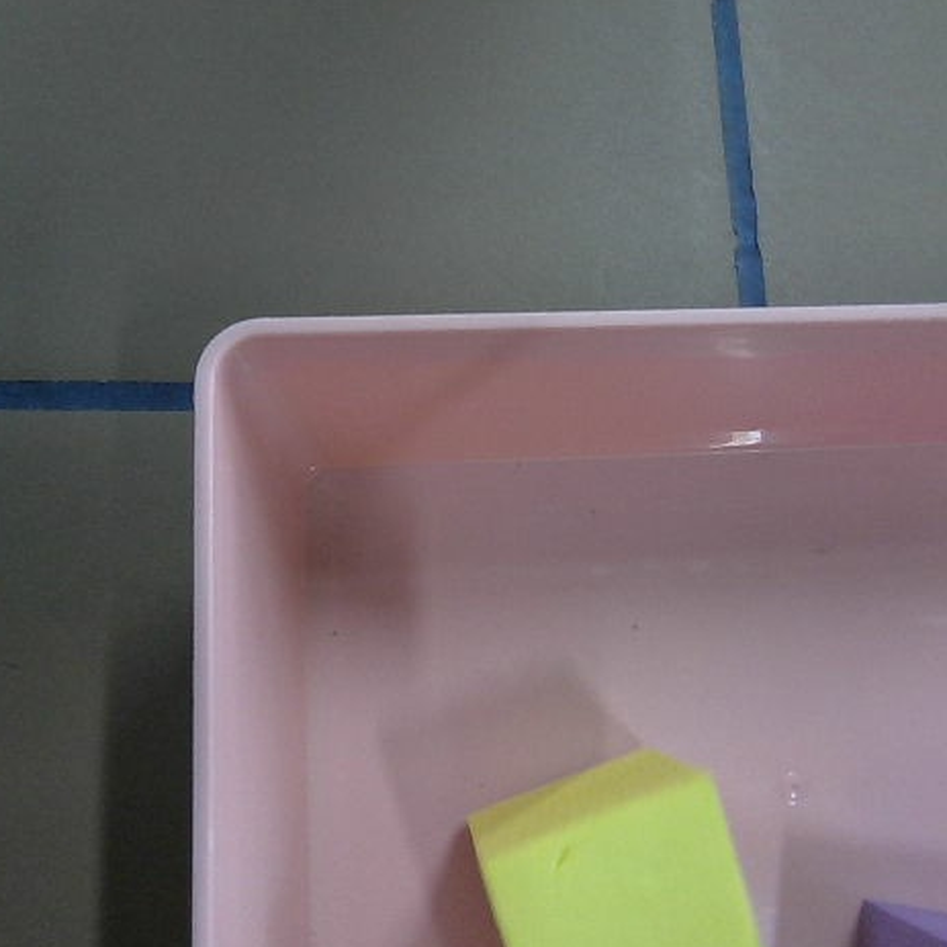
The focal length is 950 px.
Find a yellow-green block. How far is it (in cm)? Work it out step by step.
Location: (618, 876)
Opposite edges: (496, 923), (735, 850)
Size in the image = sqrt((735 - 496)^2 + (923 - 850)^2) = 250 px
True size ≈ 6.3 cm
Depth = focal length * true size / size in the image = 950 * 6.3 / 250 = 23.9 cm
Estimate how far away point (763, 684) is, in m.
0.31
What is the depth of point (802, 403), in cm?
28.5
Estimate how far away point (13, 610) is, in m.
0.30
